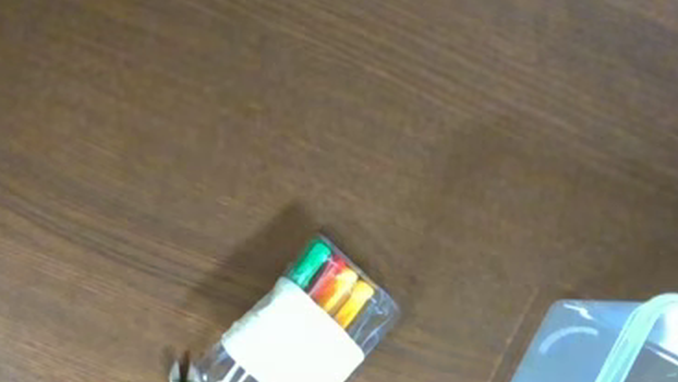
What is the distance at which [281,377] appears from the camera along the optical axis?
0.32 meters

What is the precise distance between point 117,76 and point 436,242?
0.22 m

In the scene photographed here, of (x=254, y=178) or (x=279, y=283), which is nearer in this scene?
(x=279, y=283)

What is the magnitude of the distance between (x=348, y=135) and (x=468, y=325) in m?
0.14

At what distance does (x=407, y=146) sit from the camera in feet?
1.28

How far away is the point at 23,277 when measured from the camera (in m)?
0.33

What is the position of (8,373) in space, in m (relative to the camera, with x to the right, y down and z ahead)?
(-0.196, 0.108, 0.325)

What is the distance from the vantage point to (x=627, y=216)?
41.5 centimetres

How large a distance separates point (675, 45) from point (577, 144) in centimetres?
9.6

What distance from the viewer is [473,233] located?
39.2 cm

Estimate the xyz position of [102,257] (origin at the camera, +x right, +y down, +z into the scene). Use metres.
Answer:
(-0.142, 0.040, 0.344)

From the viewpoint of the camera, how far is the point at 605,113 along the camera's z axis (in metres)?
0.42

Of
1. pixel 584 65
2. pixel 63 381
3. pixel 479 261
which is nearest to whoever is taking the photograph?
pixel 63 381

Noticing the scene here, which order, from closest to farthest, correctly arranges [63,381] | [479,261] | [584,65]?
[63,381] → [479,261] → [584,65]

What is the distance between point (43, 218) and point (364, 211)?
196 millimetres

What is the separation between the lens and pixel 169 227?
0.35 m

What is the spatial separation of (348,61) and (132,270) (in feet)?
0.61

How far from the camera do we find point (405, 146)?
0.39 metres

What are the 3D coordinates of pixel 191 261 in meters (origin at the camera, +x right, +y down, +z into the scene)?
(-0.090, 0.042, 0.354)

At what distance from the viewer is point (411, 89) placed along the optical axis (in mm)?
394

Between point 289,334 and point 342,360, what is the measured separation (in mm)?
35

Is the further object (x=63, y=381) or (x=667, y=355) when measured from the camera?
(x=667, y=355)
